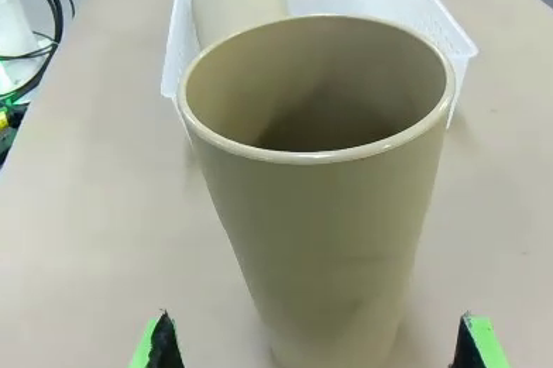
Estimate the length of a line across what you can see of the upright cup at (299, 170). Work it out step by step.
Real size ~ 13.0 cm
Edges: (265, 325), (333, 16)
Apparent size = sqrt((333 - 265)**2 + (325 - 16)**2) = 316 px
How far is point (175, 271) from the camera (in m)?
0.30
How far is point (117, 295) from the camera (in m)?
0.29
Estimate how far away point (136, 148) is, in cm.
39.1
